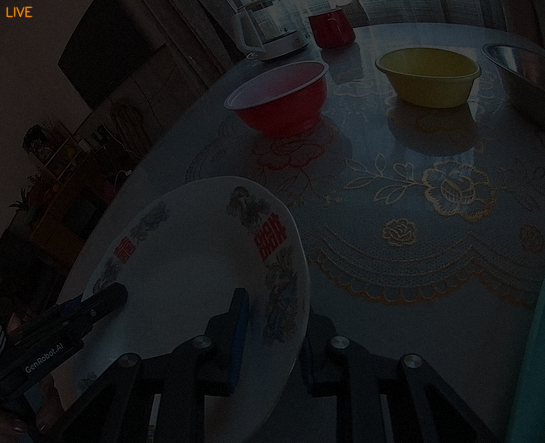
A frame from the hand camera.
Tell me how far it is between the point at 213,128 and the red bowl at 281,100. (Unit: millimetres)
Approximately 190mm.
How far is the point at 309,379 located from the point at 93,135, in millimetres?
Approximately 2606mm.
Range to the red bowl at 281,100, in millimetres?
Approximately 190mm.
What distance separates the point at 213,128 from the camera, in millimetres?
Approximately 348mm.
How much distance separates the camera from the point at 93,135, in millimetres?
Approximately 1790mm.
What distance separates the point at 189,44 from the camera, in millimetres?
Approximately 879mm.
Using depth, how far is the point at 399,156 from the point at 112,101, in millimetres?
Approximately 2007mm.
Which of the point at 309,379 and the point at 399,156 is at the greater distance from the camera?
The point at 399,156.
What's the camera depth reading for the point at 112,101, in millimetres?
Approximately 1407mm.
